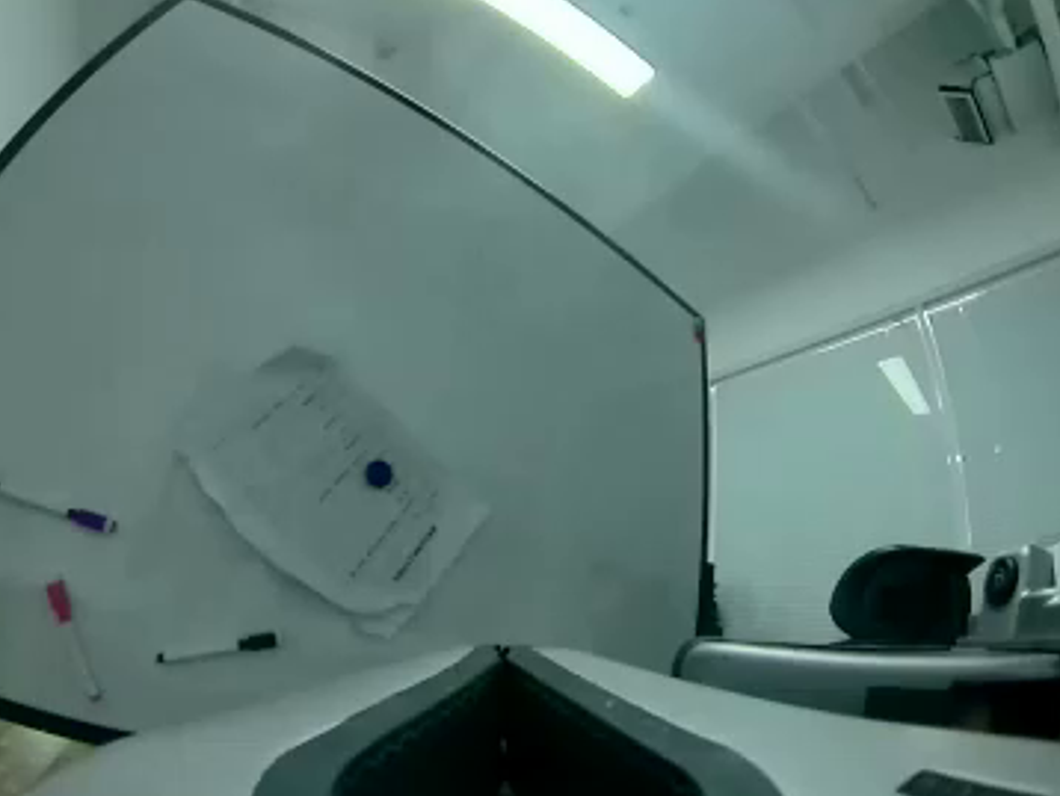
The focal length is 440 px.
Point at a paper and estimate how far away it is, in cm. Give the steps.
Position in the image: (282, 439)
Edges: (258, 551), (388, 418)
Size in pixels = sqrt((388 - 258)^2 + (551 - 418)^2) = 186 px
Actual size: about 21.2 cm
Depth = focal length * actual size / size in pixels = 440 * 21.2 / 186 = 50.2 cm
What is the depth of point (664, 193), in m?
2.179
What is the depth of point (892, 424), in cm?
165.4
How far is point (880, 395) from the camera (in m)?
1.709
